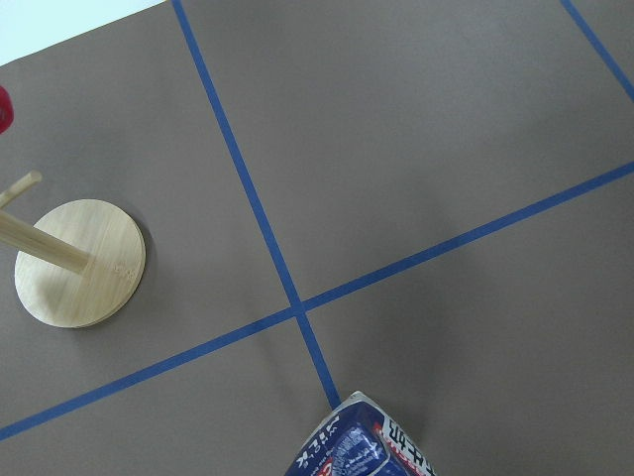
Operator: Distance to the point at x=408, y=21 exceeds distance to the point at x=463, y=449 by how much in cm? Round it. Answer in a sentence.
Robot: The offset in depth of the point at x=408, y=21 relative to the point at x=463, y=449 is 12 cm.
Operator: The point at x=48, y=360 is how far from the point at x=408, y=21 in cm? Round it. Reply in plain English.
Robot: Straight-line distance, the point at x=408, y=21 to the point at x=48, y=360: 51 cm.
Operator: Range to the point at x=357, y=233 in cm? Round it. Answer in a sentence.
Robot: From the lens, the point at x=357, y=233 is about 44 cm away.
